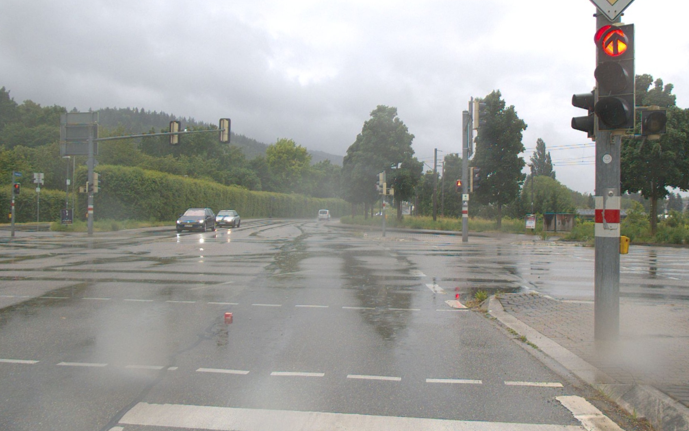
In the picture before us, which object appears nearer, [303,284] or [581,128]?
[581,128]

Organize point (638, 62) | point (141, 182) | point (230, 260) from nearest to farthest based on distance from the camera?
point (638, 62) → point (230, 260) → point (141, 182)

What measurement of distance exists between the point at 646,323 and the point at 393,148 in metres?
43.6

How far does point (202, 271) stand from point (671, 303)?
32.4 ft

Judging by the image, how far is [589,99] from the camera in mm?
7831

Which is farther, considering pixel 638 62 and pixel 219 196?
pixel 219 196

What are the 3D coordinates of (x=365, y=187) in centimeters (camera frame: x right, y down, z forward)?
(177, -222, 5471)

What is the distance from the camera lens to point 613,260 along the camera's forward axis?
20.5 m

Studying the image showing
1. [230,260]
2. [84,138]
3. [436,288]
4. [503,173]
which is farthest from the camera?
[503,173]

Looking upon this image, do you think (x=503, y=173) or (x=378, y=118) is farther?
(x=378, y=118)

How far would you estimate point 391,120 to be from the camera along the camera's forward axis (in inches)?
2090

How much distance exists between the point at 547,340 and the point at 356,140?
5746 centimetres

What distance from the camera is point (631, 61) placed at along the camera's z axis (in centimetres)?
725

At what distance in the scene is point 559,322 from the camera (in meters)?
8.54

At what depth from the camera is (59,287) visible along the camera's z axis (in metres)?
12.1

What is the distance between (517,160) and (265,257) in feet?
98.1

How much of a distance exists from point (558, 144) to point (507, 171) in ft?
126

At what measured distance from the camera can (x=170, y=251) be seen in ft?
69.9

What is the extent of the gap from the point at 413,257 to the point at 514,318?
11005mm

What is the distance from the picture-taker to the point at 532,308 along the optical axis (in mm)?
9792

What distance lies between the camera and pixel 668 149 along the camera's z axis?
24.6 ft

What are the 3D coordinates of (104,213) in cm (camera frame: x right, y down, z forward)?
(-1755, -14, 4791)

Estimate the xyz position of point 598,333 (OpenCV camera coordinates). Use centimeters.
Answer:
(297, 131, 772)
